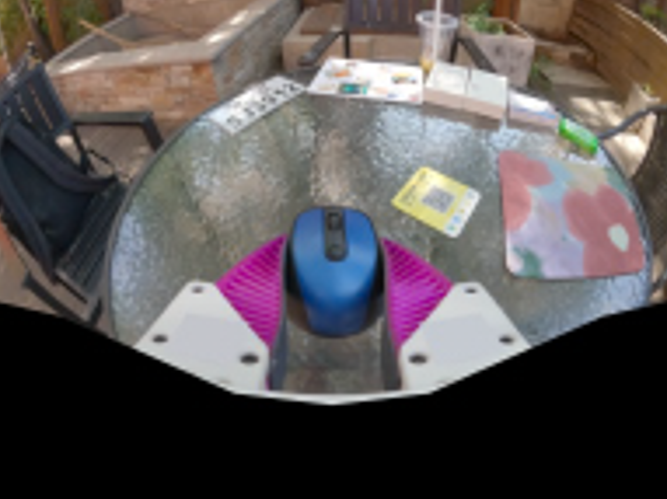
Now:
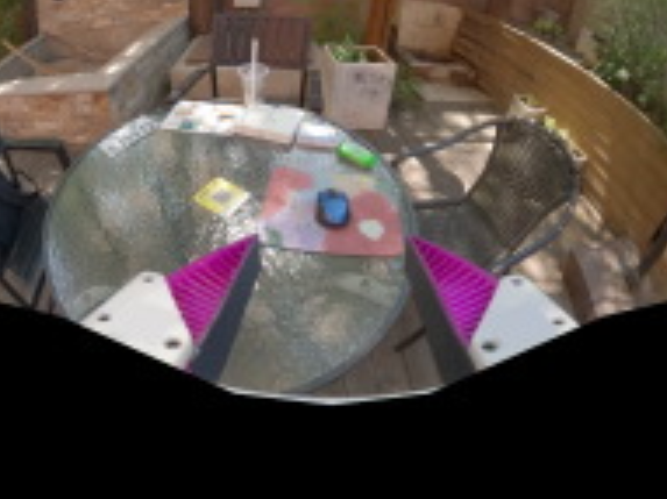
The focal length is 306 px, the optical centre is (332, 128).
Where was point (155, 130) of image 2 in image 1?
[299, 95]
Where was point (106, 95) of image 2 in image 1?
[209, 66]
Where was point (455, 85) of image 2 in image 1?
[576, 68]
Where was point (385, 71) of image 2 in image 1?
[525, 46]
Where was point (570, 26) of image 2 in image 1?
[666, 14]
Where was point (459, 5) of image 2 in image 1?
out of view
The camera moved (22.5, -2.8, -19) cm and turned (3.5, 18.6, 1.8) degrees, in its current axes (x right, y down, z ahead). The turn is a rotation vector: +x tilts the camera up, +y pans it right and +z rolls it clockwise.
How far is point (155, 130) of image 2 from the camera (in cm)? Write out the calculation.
Match in image 1: (299, 95)
Lens distortion: too large to triangulate
Depth ≈ 69.2 cm
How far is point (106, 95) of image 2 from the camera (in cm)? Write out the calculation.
Match in image 1: (209, 66)
Lens distortion: too large to triangulate
Depth ≈ 147.5 cm
